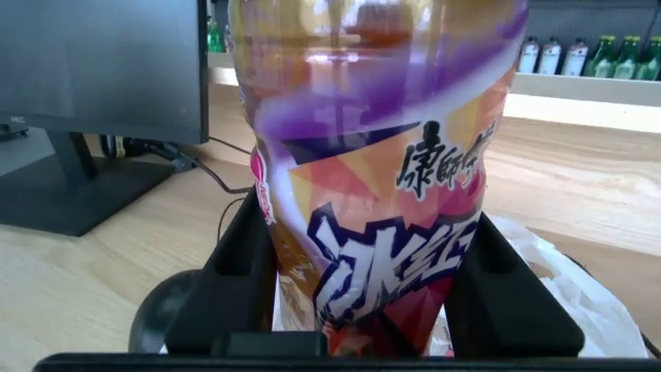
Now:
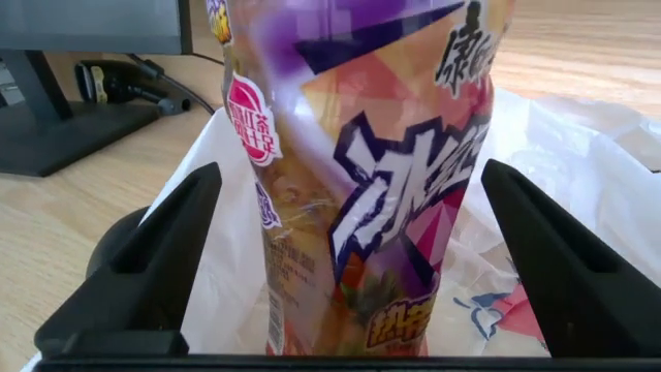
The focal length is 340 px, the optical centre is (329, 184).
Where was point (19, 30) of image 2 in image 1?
[66, 115]
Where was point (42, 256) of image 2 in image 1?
[89, 314]
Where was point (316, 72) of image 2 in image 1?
moved
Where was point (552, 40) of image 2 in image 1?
[494, 138]
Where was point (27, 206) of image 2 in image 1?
[69, 265]
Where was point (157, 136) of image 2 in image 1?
[171, 196]
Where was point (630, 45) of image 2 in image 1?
[551, 148]
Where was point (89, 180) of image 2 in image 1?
[117, 240]
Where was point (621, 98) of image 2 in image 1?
[548, 186]
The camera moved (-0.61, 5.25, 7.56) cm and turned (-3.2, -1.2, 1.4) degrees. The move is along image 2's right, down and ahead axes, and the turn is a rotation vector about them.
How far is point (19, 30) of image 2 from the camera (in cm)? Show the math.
Same point in image 1: (66, 115)
Lens distortion: small
Without the rotation = (66, 115) rotated by (3.2, 1.2, -1.4) degrees = (72, 103)
Shift in y = 103 − 30 = 73 px
Pixels from centre = 103 − 184 = -81 px
Depth = (focal length × move down − pixels from centre × move ahead) / shift = (340 × 5.25 − (-81) × 7.56) / 73 = (1785 − (-612.36)) / 73 = 2397.36 / 73 = 32.8 cm
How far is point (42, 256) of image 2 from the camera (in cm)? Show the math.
Same point in image 1: (89, 314)
Lens distortion: small
Without the rotation = (89, 314) rotated by (3.2, 1.2, -1.4) degrees = (107, 297)
Shift in x = 107 − 42 = 65 px
Pixels from centre = 107 − 329 = -222 px
Depth = (focal length × move right − pixels from centre × move ahead) / shift = (340 × (-0.61) − (-222) × 7.56) / 65 = (-207.4 − (-1678.32)) / 65 = 1470.92 / 65 = 22.6 cm
